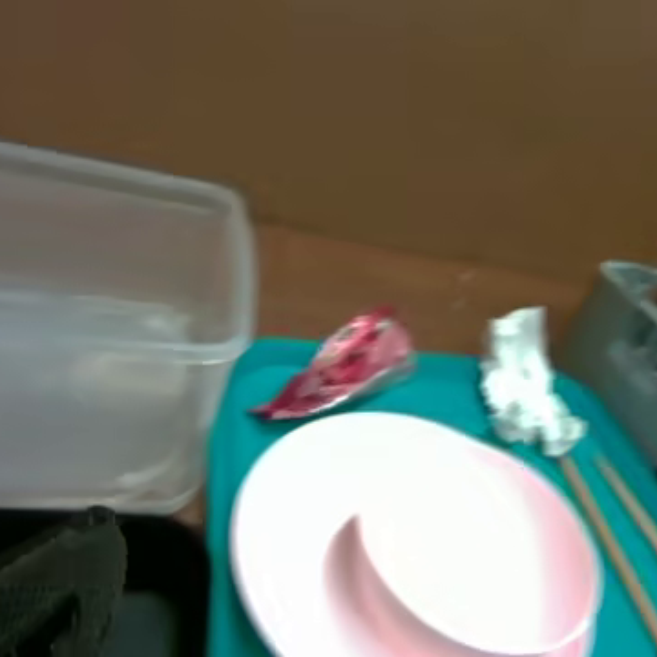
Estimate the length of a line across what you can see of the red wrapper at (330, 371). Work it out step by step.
True size ≈ 12.3 cm
Endpoints: (252, 410), (407, 333)
Size in the image = √((407 − 252)² + (410 − 333)²) = 173 px
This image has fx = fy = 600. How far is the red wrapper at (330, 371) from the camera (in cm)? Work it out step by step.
Depth = focal length × true size ÷ size in the image = 600 × 12.3 ÷ 173 = 42.7 cm
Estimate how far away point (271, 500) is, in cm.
29.6
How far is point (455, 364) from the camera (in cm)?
47.0
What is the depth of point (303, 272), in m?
0.55
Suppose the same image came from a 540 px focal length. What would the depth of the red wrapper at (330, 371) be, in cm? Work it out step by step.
Depth = focal length × true size ÷ size in the image = 540 × 12.3 ÷ 173 = 38.4 cm
